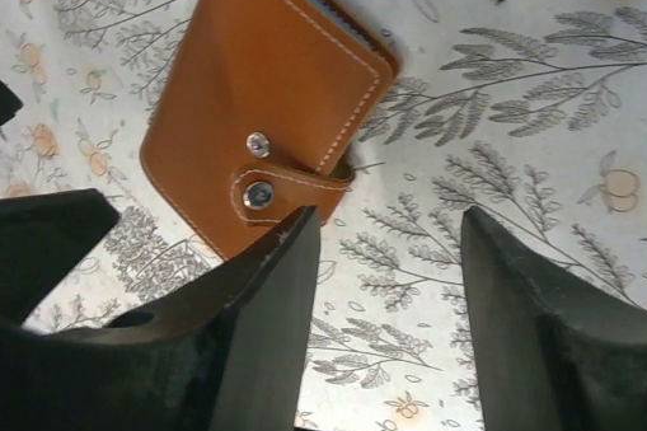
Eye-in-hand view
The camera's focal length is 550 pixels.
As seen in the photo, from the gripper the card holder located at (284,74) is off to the left.
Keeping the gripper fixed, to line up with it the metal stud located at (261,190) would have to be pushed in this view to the right.
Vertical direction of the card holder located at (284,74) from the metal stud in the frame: up
